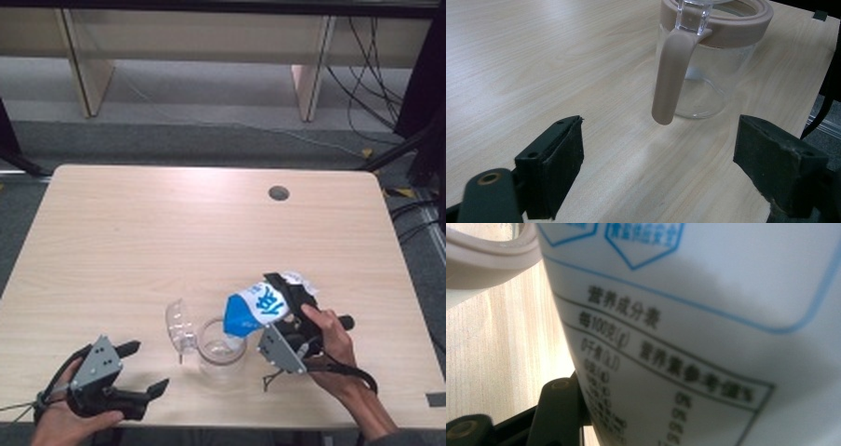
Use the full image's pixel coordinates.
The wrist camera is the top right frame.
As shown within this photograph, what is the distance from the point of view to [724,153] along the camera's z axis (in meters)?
0.168

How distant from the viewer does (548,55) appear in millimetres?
250

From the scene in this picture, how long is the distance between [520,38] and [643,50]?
0.556 ft

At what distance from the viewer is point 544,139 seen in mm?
71

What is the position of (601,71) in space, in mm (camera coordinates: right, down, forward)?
(-48, -47, 234)

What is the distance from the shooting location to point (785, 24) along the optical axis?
362mm

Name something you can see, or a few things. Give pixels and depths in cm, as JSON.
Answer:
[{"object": "jug", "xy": [707, 69], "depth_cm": 15.2}, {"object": "pinkish handle", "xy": [671, 79], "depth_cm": 12.8}]

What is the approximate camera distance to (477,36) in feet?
0.881

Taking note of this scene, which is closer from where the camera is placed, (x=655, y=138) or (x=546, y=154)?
(x=546, y=154)

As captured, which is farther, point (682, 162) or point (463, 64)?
point (463, 64)

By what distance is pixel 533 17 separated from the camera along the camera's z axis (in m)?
0.317

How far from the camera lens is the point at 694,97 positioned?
0.565 feet

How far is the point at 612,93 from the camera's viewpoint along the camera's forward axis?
0.689 ft

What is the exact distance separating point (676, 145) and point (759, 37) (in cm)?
10.0

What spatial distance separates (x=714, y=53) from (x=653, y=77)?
0.097 metres

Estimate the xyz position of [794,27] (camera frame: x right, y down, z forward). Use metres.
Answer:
(0.267, -0.150, 0.356)

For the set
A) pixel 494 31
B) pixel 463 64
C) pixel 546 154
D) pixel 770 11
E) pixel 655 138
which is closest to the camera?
pixel 546 154

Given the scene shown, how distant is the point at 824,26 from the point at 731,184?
1.306 feet
